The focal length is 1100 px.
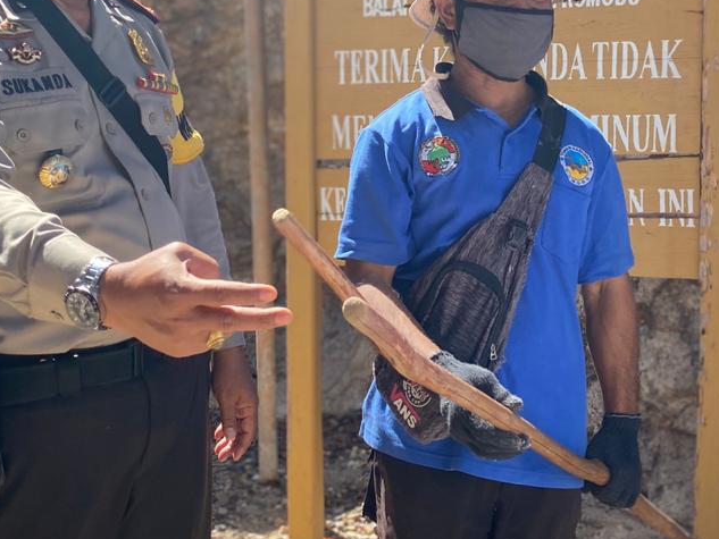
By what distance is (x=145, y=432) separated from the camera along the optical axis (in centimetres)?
230

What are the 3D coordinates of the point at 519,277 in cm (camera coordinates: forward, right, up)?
(228, 33, -2)

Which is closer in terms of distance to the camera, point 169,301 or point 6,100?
point 169,301

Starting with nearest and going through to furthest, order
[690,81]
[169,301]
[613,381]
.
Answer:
1. [169,301]
2. [613,381]
3. [690,81]

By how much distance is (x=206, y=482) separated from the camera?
2.52m

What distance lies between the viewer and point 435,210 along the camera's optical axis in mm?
2333

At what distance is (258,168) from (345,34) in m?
0.83

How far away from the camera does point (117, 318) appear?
1516 millimetres

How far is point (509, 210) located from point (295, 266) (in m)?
1.53

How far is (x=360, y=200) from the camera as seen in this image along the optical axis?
2337mm

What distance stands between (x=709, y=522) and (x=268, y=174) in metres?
2.22

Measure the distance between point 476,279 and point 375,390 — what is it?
0.37m

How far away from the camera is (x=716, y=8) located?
10.1ft

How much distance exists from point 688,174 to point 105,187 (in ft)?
5.78

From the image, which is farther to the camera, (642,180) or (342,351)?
(342,351)

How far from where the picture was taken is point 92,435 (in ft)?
7.28

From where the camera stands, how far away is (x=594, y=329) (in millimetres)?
2520

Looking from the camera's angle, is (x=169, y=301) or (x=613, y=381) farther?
(x=613, y=381)

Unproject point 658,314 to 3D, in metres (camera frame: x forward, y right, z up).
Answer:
(4.31, 1.17, -0.18)

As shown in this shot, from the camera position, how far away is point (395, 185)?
2322mm

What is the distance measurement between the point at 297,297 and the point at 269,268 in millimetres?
548

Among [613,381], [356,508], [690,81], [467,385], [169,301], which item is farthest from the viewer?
[356,508]

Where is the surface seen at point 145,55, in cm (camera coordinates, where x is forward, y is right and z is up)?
(247, -48, 48)
